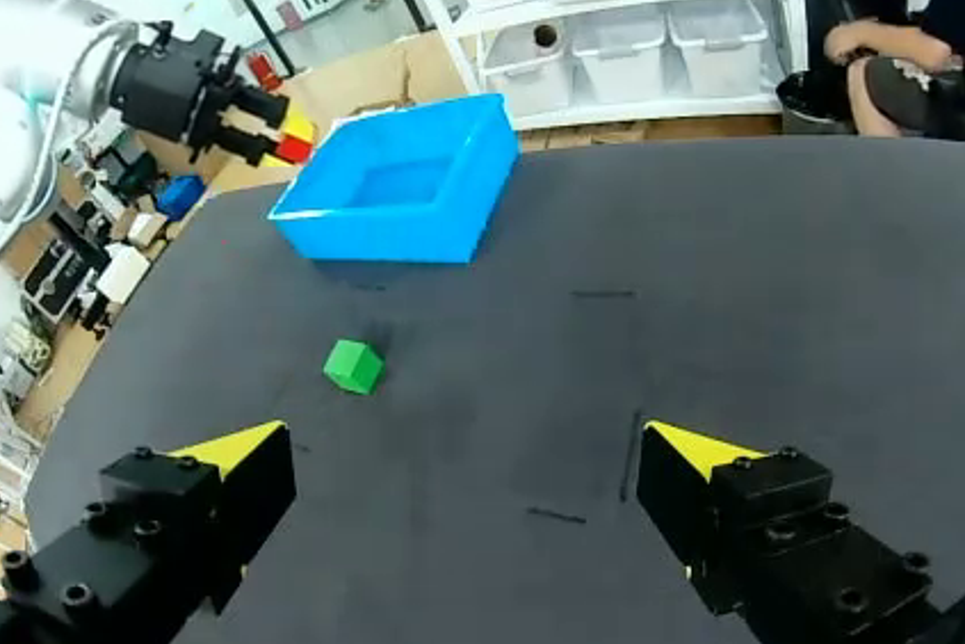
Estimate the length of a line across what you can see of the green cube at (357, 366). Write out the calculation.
True span ≈ 4.5 cm
Endpoints: (328, 352), (379, 378)
Apparent span = √((379 − 328)² + (378 − 352)²) = 57 px
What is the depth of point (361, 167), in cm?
58.4
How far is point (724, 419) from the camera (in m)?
0.247
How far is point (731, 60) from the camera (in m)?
1.219
